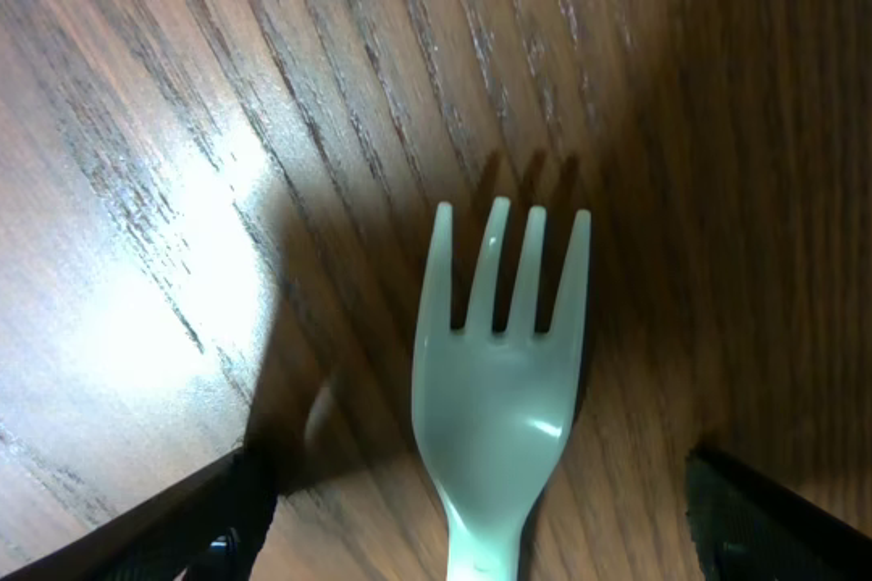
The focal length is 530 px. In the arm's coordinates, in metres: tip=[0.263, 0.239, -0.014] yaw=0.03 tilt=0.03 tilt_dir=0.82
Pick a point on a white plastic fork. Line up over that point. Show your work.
White plastic fork: at (493, 380)
Where the gripper would land: (468, 477)
Gap right in the image ~ 0.004 m
Gap up in the image ~ 0.025 m
Image right, in the arm's axes = (cos(yaw), sin(yaw)) = (cos(0.03), sin(0.03)) = (1.000, 0.030)
Image up, in the arm's axes = (-sin(yaw), cos(yaw)) = (-0.030, 1.000)
Move = gap right * image right + gap up * image up = 0.004 * (1.000, 0.030) + 0.025 * (-0.030, 1.000) = (0.003, 0.025) m
Target = tip + move = (0.263, 0.239) + (0.003, 0.025) = (0.266, 0.264) m
Length of the move = sqrt(0.003**2 + 0.025**2) = 0.025 m
Already lined up (within 0.02 m)? 0.025 >= 0.02, so no
